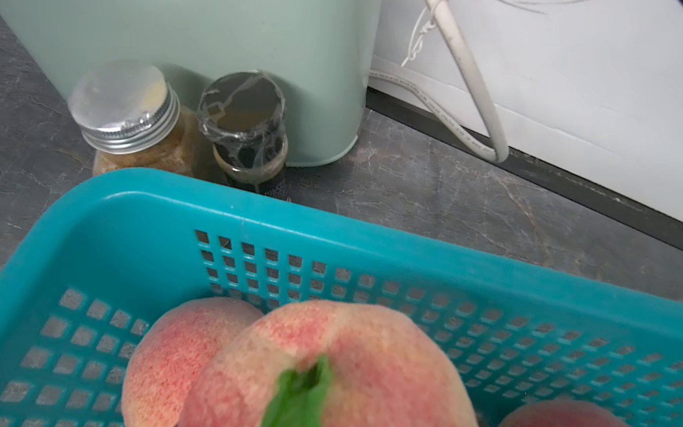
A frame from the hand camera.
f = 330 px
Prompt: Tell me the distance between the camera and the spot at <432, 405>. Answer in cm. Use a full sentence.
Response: The image puts the spot at <432, 405> at a depth of 7.1 centimeters.

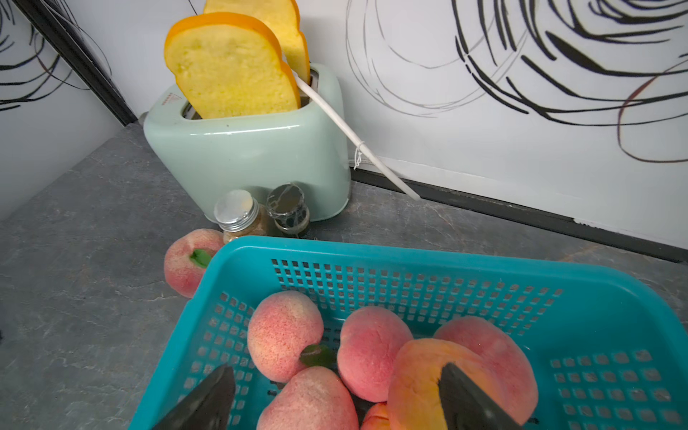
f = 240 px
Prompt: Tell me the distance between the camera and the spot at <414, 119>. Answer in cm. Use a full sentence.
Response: The image puts the spot at <414, 119> at a depth of 35.6 centimeters.

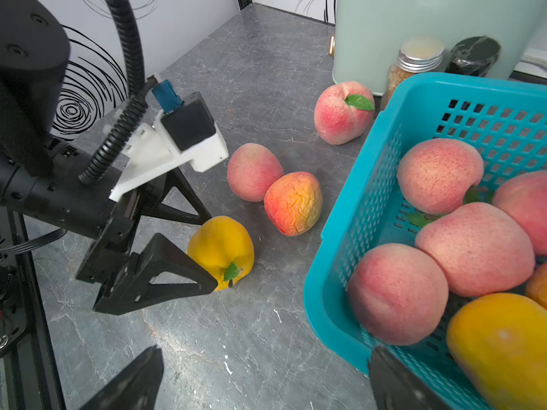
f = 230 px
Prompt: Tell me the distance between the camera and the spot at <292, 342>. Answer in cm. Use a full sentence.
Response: The image puts the spot at <292, 342> at a depth of 24.9 centimeters.

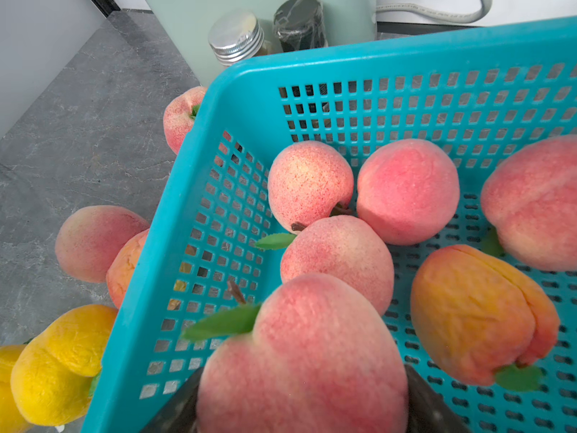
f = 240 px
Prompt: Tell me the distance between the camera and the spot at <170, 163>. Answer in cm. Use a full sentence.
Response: The image puts the spot at <170, 163> at a depth of 32.7 centimeters.

